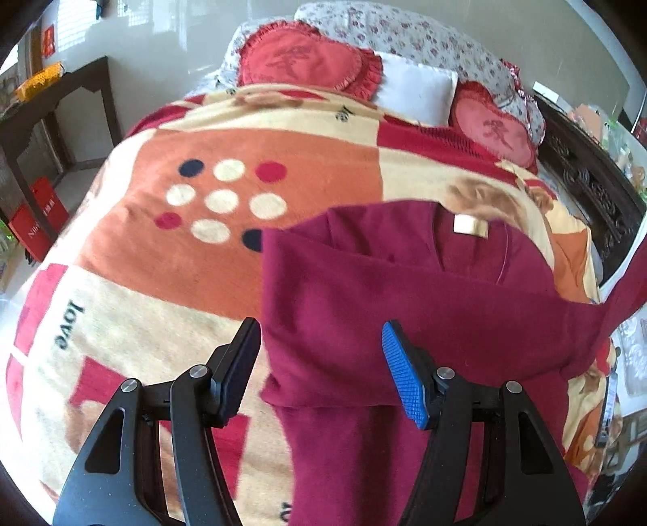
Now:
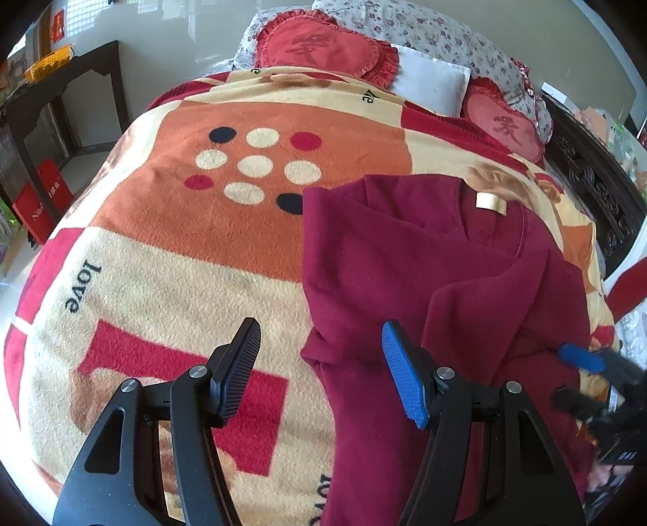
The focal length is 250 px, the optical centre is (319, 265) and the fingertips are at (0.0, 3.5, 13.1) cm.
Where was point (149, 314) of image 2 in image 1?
[127, 353]
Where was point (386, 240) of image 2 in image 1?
[346, 280]
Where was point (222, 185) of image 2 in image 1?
[190, 223]
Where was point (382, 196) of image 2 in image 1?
[347, 230]
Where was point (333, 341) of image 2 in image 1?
[287, 387]
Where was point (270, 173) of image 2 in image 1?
[236, 209]
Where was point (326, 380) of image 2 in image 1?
[284, 421]
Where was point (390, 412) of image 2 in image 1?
[340, 456]
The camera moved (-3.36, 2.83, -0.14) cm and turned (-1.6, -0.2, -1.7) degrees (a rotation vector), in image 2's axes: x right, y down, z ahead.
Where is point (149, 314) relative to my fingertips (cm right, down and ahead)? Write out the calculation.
Match in image 1: (127, 353)
Lens distortion: too large to triangulate
Depth by eye ≈ 16.5 cm
Right of the camera ≈ -13.8 cm
Down from the camera ≈ 4.0 cm
From the fingertips = (right, down, depth) - fingertips = (-13.8, 4.0, 16.5) - (0.0, 3.5, 13.1) = (-13.8, 0.5, 3.4) cm
Would the fingertips close on that exact spot? no
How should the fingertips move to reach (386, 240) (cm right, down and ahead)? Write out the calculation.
Match in image 1: (346, 280)
Lens distortion: small
With the camera's turn undone = (346, 280) rotated by (1.6, 0.2, 1.7) degrees = (346, 274)
Disparity in x = 346 - 386 = -40 px
Pixels from centre = 346 - 319 = 27 px
Depth = (focal length * move right - pixels from centre * move ahead) / disparity = (250 * (-3.36) - 27 * (-0.14)) / (-40) = (-840 - (-3.78)) / (-40) = -836.22 / (-40) = 20.9 cm
Right of the camera = (x - centre x) * depth / focal length = (386 - 319) * 20.9 / 250 = 5.6 cm
Down from the camera = (y - centre y) * depth / focal length = (240 - 265) * 20.9 / 250 = -2.1 cm
From the fingertips = (right, down, depth) - fingertips = (5.6, -2.1, 20.9) - (0.0, 3.5, 13.1) = (5.6, -5.6, 7.8) cm
Would the fingertips close on that exact spot? no
